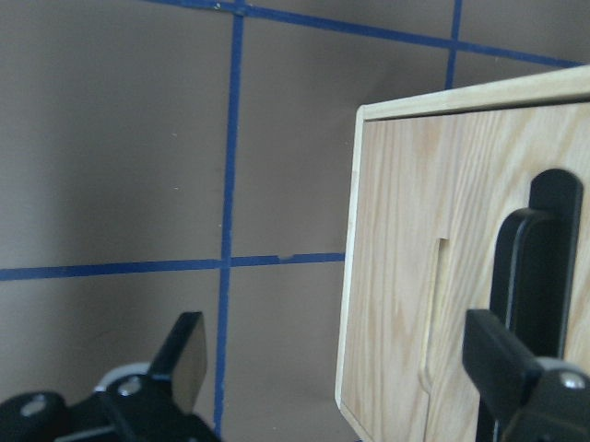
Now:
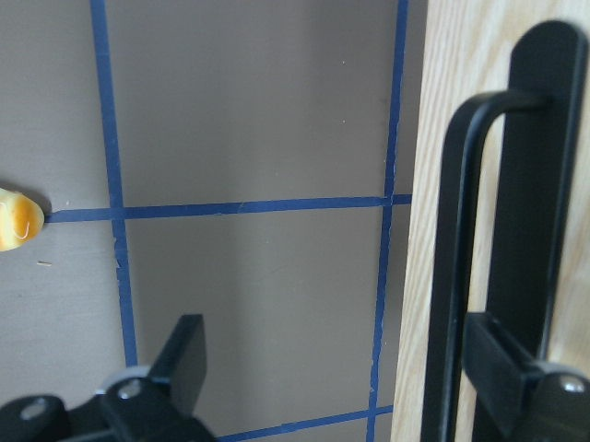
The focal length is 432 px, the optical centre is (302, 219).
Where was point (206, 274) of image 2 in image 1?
[28, 334]
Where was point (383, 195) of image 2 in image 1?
[219, 258]
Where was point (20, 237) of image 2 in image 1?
out of view
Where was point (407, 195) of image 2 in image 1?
[245, 258]
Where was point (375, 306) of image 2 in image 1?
[215, 366]
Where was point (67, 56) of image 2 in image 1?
out of view
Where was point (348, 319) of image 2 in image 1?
hidden
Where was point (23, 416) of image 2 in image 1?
on the gripper
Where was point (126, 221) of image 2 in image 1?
out of view
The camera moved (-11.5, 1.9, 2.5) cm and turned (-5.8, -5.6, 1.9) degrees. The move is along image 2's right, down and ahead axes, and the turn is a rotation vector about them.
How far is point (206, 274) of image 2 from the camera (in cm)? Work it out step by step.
Same point in image 1: (28, 334)
Lens distortion: small
Corrected for the turn = (28, 334) rotated by (5.8, 5.6, -1.9) degrees = (92, 291)
Disparity in x = 92 − 206 = -114 px
Pixels from centre = 92 − 302 = -210 px
Depth = (focal length × move right − pixels from centre × move ahead) ÷ disparity = (432 × (-11.5) − (-210) × 2.5) ÷ (-114) = (-4968 − (-525)) ÷ (-114) = -4443 ÷ (-114) = 39.0 cm
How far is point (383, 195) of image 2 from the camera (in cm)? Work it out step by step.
Same point in image 1: (219, 258)
Lens distortion: small
Corrected for the turn = (219, 258) rotated by (5.8, 5.6, -1.9) degrees = (263, 216)
Disparity in x = 263 − 383 = -120 px
Pixels from centre = 263 − 302 = -39 px
Depth = (focal length × move right − pixels from centre × move ahead) ÷ disparity = (432 × (-11.5) − (-39) × 2.5) ÷ (-120) = (-4968 − (-97.5)) ÷ (-120) = -4870.5 ÷ (-120) = 40.6 cm
